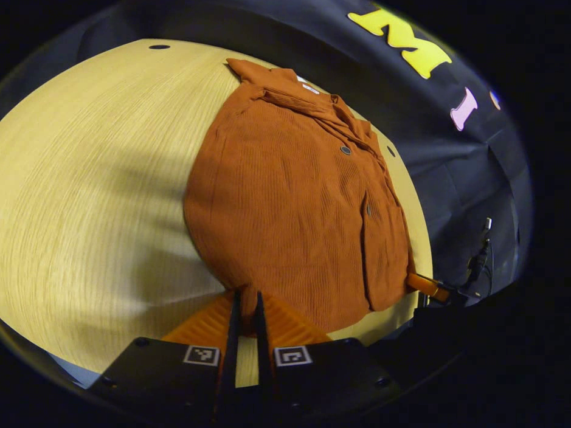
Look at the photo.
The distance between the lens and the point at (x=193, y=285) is 12.0 cm.
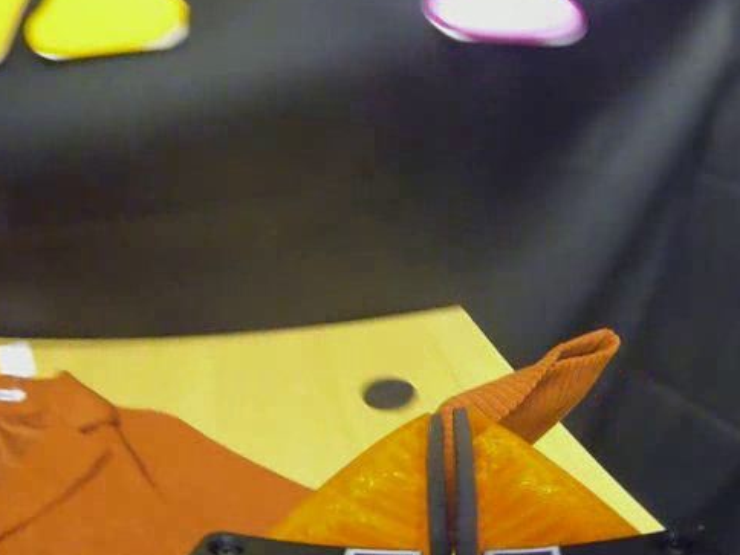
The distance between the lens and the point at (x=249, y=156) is 48.7 cm.
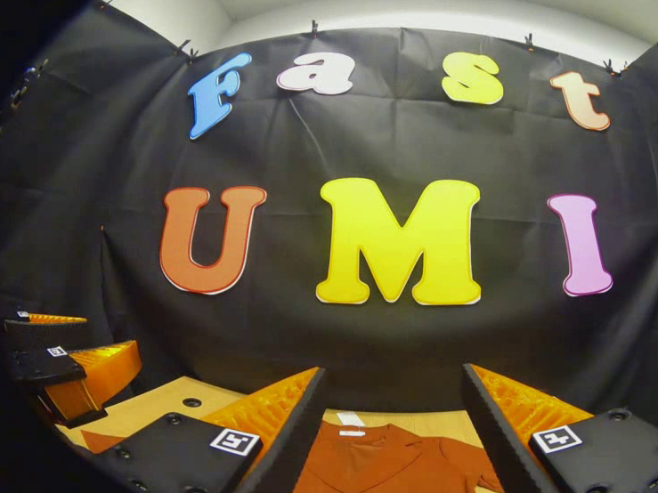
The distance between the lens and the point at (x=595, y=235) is 53.2 cm.
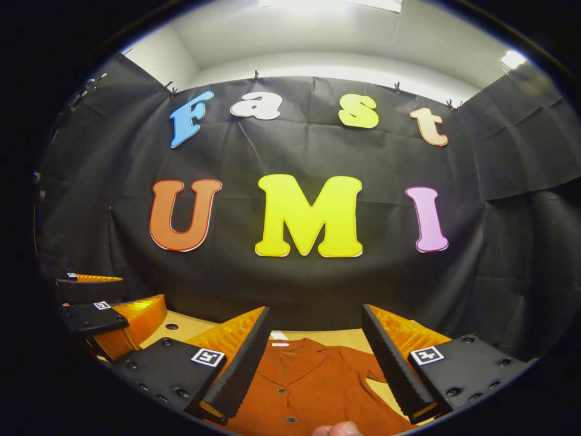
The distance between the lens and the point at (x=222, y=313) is 67.5 cm.
